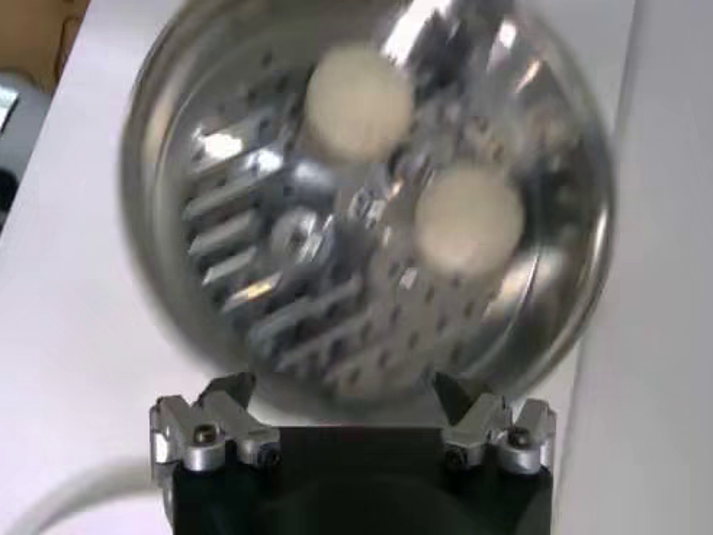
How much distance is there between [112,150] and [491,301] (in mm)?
377

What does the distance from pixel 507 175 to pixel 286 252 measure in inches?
6.94

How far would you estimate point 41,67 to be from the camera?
1.154 meters

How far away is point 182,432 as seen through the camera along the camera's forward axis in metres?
0.146

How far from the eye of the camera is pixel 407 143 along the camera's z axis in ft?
1.181

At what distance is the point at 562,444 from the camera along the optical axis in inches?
20.16

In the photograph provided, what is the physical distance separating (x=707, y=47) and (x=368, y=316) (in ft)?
1.937

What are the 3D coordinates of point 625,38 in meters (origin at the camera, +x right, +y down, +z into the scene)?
(0.328, -0.281, 0.605)

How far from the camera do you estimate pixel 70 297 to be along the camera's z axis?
1.393ft

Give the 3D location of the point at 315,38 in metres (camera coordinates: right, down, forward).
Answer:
(-0.031, -0.171, 0.353)

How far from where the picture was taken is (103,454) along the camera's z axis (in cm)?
41.5

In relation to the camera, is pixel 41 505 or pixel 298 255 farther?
pixel 41 505

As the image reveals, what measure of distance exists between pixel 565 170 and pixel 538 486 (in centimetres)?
23.1

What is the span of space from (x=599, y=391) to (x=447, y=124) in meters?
0.348

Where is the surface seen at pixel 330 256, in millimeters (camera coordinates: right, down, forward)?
(-20, -8, 340)

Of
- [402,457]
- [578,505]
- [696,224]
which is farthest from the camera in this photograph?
[696,224]

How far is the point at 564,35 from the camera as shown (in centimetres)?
58.5

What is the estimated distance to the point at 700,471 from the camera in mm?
543

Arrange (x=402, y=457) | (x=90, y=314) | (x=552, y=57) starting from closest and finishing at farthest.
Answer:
(x=402, y=457)
(x=552, y=57)
(x=90, y=314)

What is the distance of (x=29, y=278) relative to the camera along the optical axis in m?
0.418

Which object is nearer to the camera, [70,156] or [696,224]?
[70,156]

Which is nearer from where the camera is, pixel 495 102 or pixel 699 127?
pixel 495 102

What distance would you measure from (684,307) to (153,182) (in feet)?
1.901
